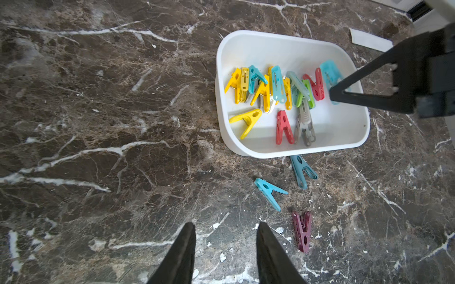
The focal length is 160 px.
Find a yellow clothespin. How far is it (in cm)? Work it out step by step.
Pixel: (286, 81)
Edges: (286, 77), (289, 110)
Span in pixels = √((289 - 286)² + (110 - 77)²) = 33 px
Actual span ≈ 5.6 cm
Depth = focal length × actual span / span in pixels = 160 × 5.6 / 33 = 27.2 cm
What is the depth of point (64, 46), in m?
0.207
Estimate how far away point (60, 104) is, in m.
0.194
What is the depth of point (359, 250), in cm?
28.0
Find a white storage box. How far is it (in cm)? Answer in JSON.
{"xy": [247, 47], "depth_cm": 23.5}
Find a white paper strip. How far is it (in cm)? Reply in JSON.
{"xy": [364, 38], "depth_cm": 39.9}
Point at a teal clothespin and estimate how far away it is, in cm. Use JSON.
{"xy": [266, 187], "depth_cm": 24.3}
